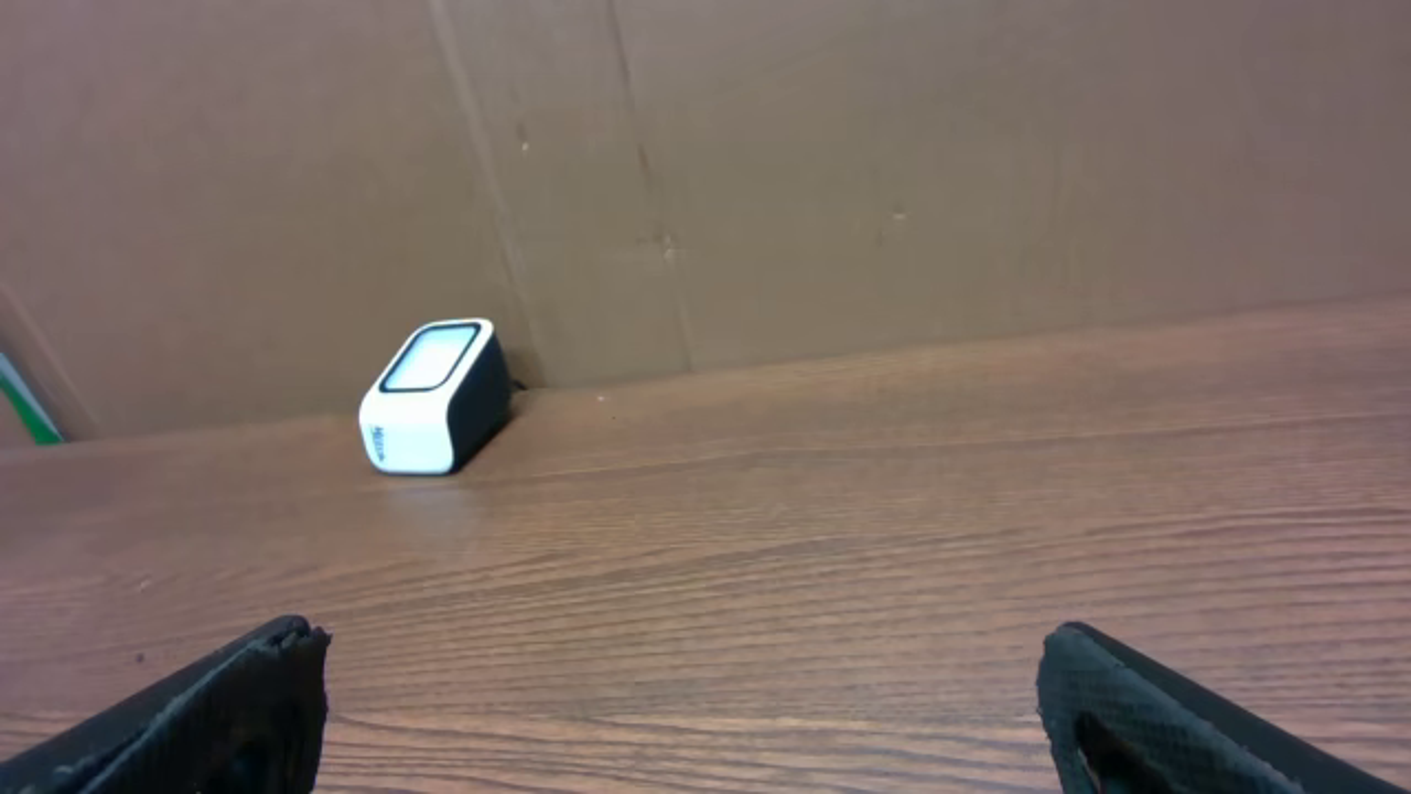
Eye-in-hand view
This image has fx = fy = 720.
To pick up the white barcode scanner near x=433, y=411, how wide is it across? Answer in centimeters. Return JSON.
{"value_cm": 11}
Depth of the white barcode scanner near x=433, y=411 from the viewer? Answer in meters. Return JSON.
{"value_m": 0.55}
